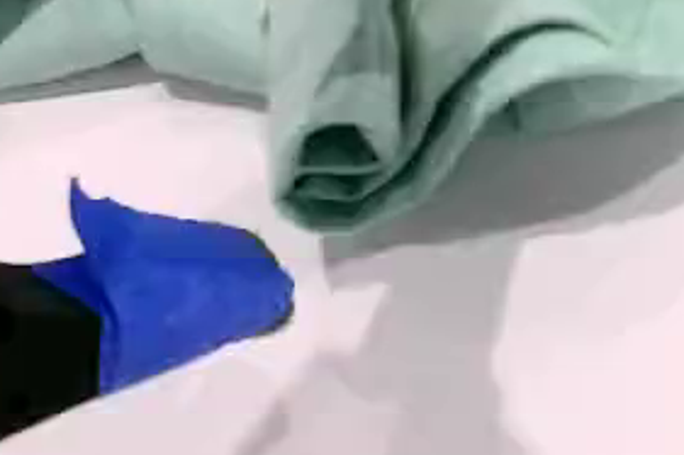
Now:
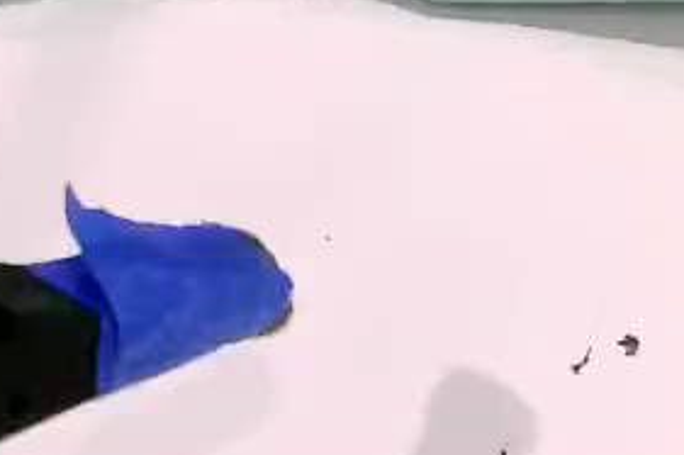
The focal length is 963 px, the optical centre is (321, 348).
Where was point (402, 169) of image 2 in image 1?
[301, 317]
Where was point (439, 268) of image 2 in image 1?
out of view
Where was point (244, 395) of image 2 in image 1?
out of view
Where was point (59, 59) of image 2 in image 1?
out of view
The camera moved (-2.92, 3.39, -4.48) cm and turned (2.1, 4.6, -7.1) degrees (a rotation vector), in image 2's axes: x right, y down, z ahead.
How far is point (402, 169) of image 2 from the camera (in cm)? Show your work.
In image 1: (301, 317)
Lens distortion: small
Without the rotation = (301, 317) rotated by (-2.1, -4.6, 7.1) degrees = (225, 345)
Parallax in x = 225 - 402 = -177 px
Pixels from centre = 225 - 321 = -96 px
Depth = (focal length * move right - pixels from centre * move ahead) / parallax = (963 * (-2.92) - (-96) * (-4.48)) / (-177) = (-2811.96 - 430.08) / (-177) = -3242.04 / (-177) = 18.3 cm
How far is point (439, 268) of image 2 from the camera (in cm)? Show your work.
In image 1: out of view, so can't triangulate
Depth ~ 17.3 cm
